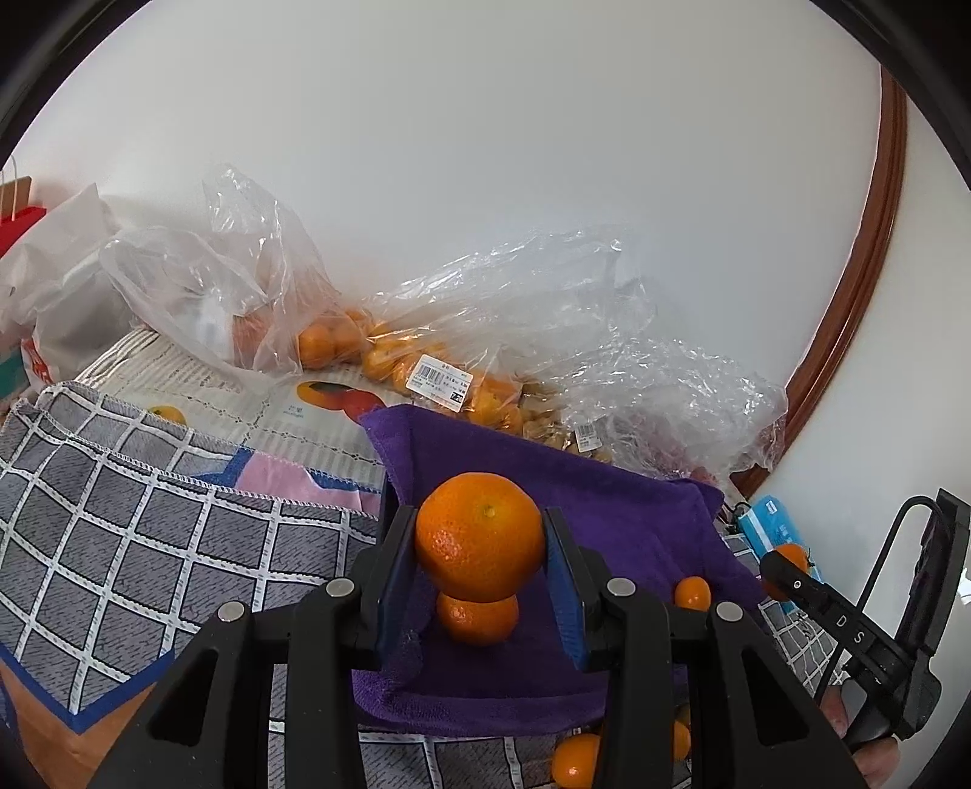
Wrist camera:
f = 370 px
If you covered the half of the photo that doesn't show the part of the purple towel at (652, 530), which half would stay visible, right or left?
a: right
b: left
a
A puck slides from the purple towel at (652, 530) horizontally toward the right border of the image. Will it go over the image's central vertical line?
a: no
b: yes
a
